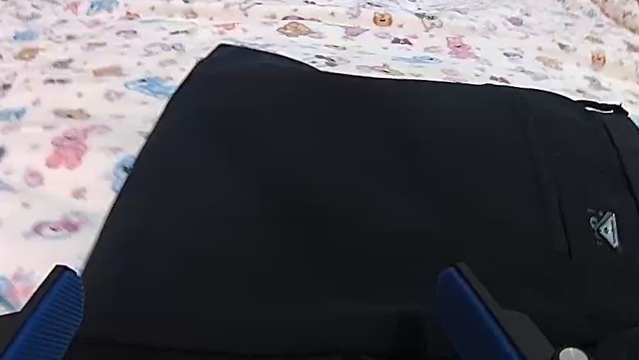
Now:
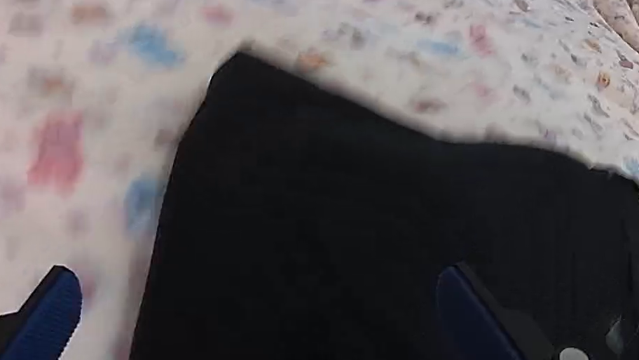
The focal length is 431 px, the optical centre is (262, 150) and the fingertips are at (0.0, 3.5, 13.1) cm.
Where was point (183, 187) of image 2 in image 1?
[155, 151]
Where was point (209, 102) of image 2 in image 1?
[186, 83]
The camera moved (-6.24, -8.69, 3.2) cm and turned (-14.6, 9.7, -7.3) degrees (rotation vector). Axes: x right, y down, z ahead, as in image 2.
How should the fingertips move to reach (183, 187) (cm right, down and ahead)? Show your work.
Match in image 1: (155, 151)
Lens distortion: small
Corrected for the turn = (155, 151) rotated by (14.6, -9.7, 7.3) degrees = (76, 15)
Parallax in y = 15 - 187 = -172 px
Pixels from centre = 15 - 150 = -135 px
Depth = (focal length × move down - pixels from centre × move ahead) / parallax = (431 × (-8.69) - (-135) × 3.2) / (-172) = (-3745.39 - (-432)) / (-172) = -3313.39 / (-172) = 19.3 cm
Right of the camera = (x - centre x) × depth / focal length = (183 - 262) × 19.3 / 431 = -3.5 cm
Down from the camera = (y - centre y) × depth / focal length = (187 - 150) × 19.3 / 431 = 1.7 cm
Offset = (right, down, depth) - fingertips = (-3.5, 1.7, 19.3) - (0.0, 3.5, 13.1) = (-3.5, -1.8, 6.2) cm
Between the fingers? no
